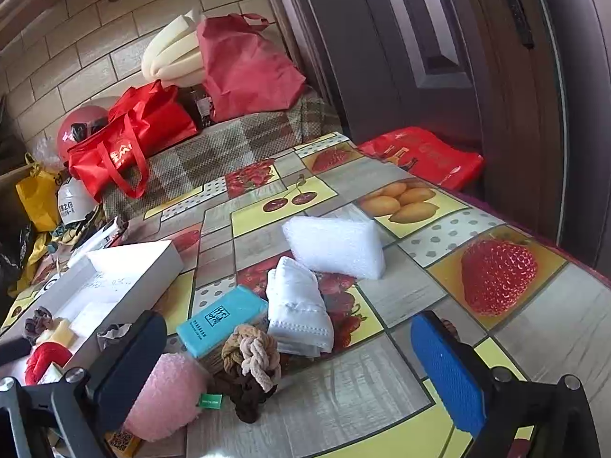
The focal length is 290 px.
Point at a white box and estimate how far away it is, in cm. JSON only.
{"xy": [113, 283], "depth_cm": 38.9}
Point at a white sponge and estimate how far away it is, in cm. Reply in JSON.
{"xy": [327, 245], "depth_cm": 24.5}
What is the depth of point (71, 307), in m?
0.364
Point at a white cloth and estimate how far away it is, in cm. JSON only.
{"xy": [300, 326], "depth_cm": 18.7}
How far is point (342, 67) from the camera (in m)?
0.714
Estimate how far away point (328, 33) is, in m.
0.669
